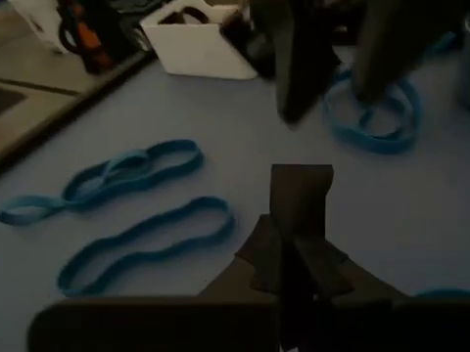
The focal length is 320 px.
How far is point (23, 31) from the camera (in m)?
3.752
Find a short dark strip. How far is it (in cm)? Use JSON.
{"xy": [23, 84], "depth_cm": 279.9}
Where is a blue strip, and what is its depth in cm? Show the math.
Position in the image: (137, 258)
Endpoints: (57, 283), (230, 211)
Size in pixels = √((230 - 57)² + (283 - 211)²) = 187 px
Physical size ≈ 15.2 cm
Depth = focal length × physical size / size in pixels = 320 × 15.2 / 187 = 26.0 cm
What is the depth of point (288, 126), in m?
0.361
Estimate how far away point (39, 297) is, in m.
0.261
